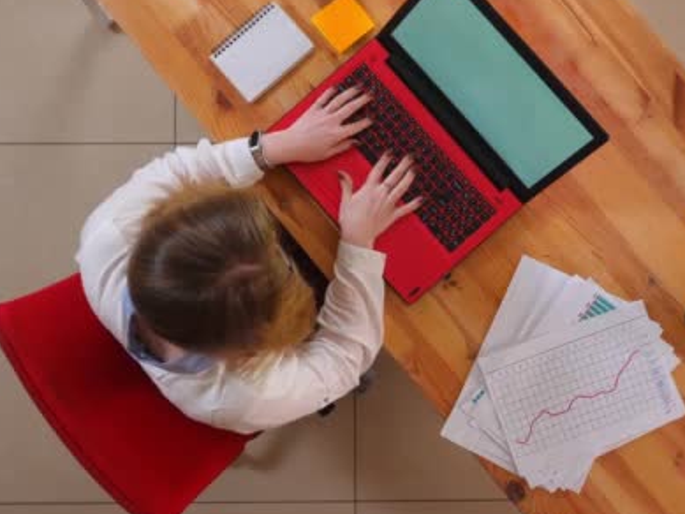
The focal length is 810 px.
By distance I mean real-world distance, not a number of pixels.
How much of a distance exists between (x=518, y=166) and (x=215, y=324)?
0.54 meters

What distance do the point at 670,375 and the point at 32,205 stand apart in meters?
1.55

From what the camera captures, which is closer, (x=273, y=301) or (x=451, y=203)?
(x=273, y=301)

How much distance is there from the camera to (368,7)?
4.23 ft

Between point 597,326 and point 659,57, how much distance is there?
0.44 meters

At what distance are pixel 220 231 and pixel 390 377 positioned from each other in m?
1.12

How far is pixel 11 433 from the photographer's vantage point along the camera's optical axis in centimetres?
204

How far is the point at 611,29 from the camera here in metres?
1.29

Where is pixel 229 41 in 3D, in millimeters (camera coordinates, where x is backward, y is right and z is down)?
(-1273, -178, -340)

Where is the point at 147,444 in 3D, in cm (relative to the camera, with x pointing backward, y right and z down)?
(-114, -27, 26)

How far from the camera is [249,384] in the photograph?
1150 millimetres

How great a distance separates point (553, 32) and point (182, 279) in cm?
72

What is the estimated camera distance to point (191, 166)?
4.11 feet

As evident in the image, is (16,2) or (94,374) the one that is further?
(16,2)

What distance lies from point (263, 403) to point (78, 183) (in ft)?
3.68

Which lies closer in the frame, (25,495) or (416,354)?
(416,354)

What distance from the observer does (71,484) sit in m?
2.05

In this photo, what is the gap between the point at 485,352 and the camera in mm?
1281

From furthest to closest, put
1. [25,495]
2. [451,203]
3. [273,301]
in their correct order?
[25,495] → [451,203] → [273,301]

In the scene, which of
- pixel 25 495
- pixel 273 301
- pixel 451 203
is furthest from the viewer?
pixel 25 495

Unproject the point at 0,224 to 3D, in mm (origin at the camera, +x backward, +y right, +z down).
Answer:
(-2053, -869, -83)

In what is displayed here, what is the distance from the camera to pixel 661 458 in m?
1.28

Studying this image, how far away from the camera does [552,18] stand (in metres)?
1.29
